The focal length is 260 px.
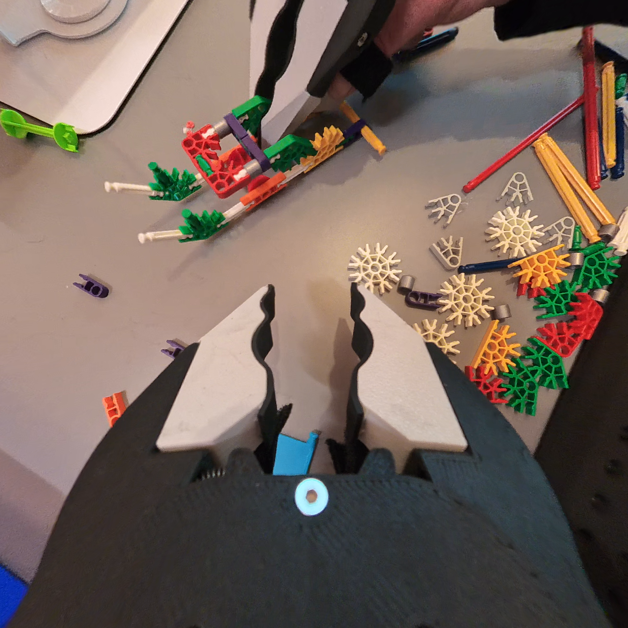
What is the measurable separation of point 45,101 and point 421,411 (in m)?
0.36

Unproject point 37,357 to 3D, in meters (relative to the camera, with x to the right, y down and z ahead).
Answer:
(-0.206, 0.032, 0.196)

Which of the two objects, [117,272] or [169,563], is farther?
[117,272]

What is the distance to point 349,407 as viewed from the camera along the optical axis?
86 mm

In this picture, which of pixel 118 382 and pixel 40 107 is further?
pixel 40 107

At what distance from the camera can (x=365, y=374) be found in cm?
8.0

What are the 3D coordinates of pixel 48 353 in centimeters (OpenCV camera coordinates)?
(-19.7, 2.9, 19.6)

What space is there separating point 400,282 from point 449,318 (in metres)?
0.04

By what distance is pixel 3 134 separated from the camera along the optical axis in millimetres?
221

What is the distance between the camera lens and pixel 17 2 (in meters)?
0.23

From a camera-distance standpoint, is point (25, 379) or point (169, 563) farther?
point (25, 379)

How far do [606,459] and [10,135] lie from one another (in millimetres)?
478

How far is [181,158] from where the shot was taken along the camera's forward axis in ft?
0.70

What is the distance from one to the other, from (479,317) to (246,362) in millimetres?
175

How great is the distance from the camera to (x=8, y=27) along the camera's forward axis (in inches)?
8.89

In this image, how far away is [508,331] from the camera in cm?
18.6

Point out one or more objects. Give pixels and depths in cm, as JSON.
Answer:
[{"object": "small purple clip", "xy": [92, 287], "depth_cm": 19.5}, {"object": "grey counter", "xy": [305, 220], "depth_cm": 20.3}, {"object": "model", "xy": [237, 163], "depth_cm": 17.3}, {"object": "white base plate", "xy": [102, 68], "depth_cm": 22.1}, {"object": "orange connector", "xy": [113, 406], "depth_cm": 18.7}]

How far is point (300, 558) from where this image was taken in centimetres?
4.2
